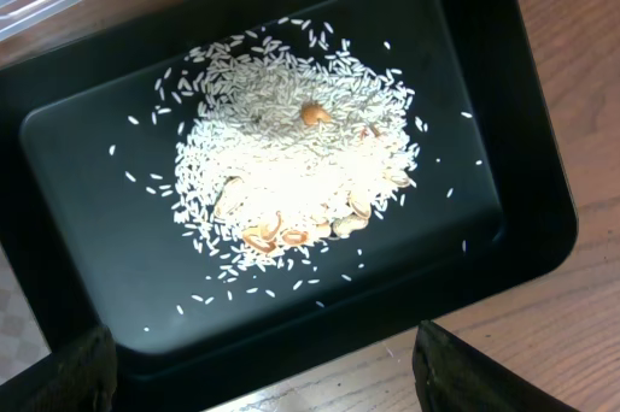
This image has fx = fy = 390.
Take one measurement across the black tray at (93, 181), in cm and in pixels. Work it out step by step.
Actual size ≈ 27.0 cm
Edge pixels: (15, 273), (534, 70)
Size in pixels = √((534 − 15)² + (273 − 70)²) = 557 px
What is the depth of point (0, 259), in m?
0.218
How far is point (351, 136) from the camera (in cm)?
21.9
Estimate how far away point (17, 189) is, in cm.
20.2
